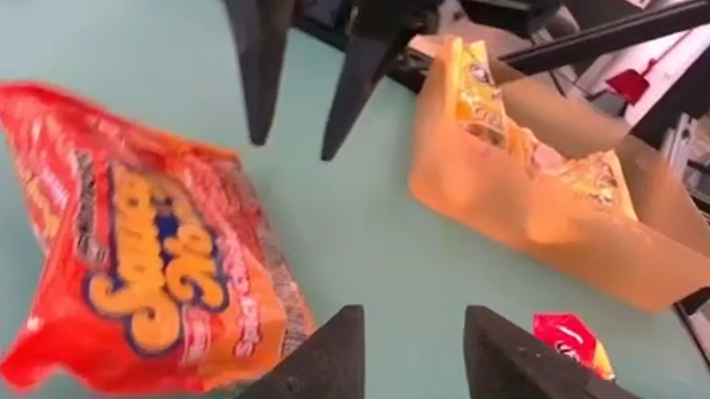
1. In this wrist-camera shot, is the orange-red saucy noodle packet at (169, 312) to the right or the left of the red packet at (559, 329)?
Left
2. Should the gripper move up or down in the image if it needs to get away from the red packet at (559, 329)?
Up
